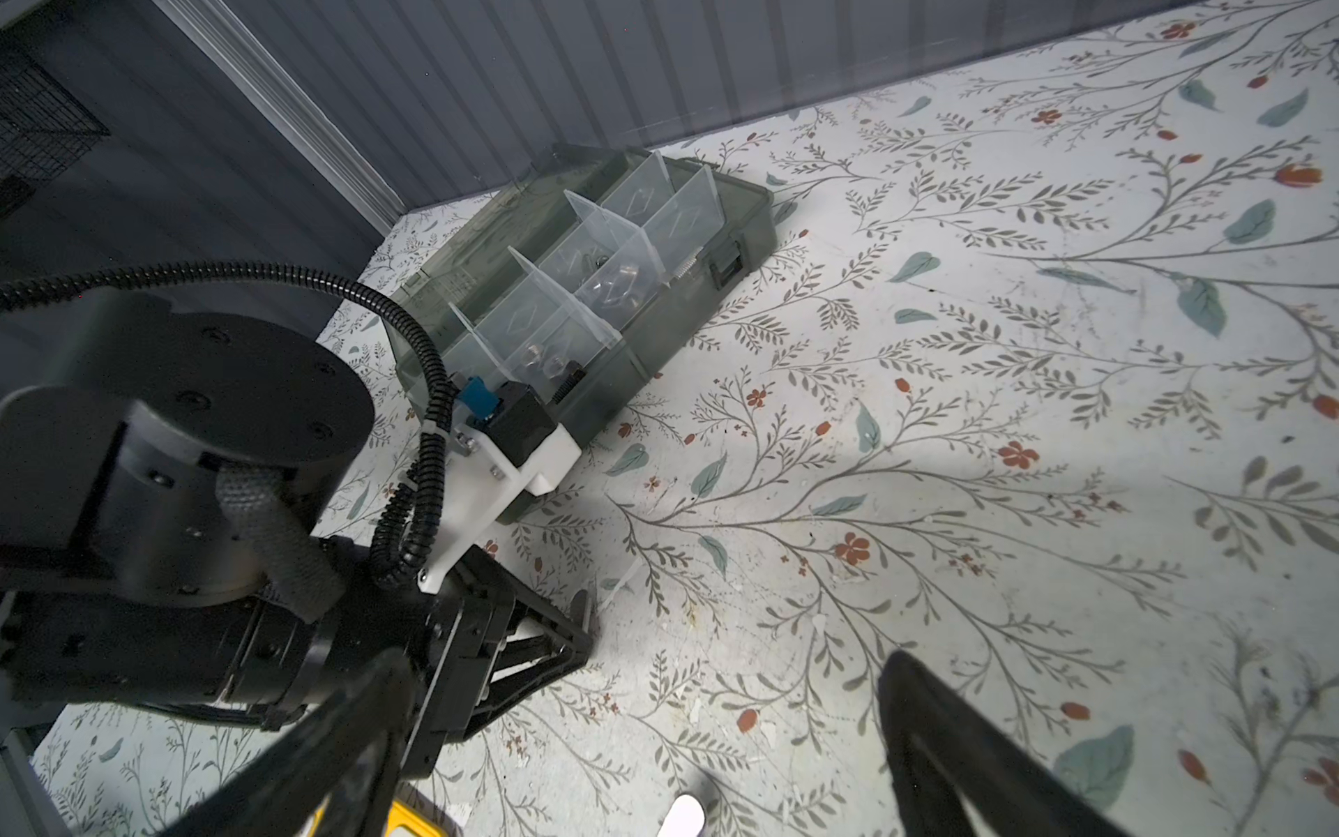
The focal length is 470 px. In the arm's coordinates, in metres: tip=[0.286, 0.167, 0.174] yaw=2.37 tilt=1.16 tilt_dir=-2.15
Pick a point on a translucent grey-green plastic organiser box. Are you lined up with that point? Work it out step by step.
Translucent grey-green plastic organiser box: pixel (681, 319)
Going straight down, the gripper lands at: (784, 737)
Gap right in the picture ≈ -0.024 m
Gap up in the picture ≈ 0.238 m
Picture right, in the arm's axes = (cos(yaw), sin(yaw)) = (cos(2.37), sin(2.37)) = (-0.717, 0.697)
Picture up, in the arm's axes = (-sin(yaw), cos(yaw)) = (-0.697, -0.717)
Move = gap right · picture right + gap up · picture up = -0.024 · (-0.717, 0.697) + 0.238 · (-0.697, -0.717) = (-0.149, -0.187) m
Target = tip + move = (0.286, 0.167) + (-0.149, -0.187) = (0.137, -0.020) m
Distance to move = √((-0.149)² + (-0.187)²) = 0.239 m
Lined up (within 0.02 m)? 0.239 ≥ 0.02, so no
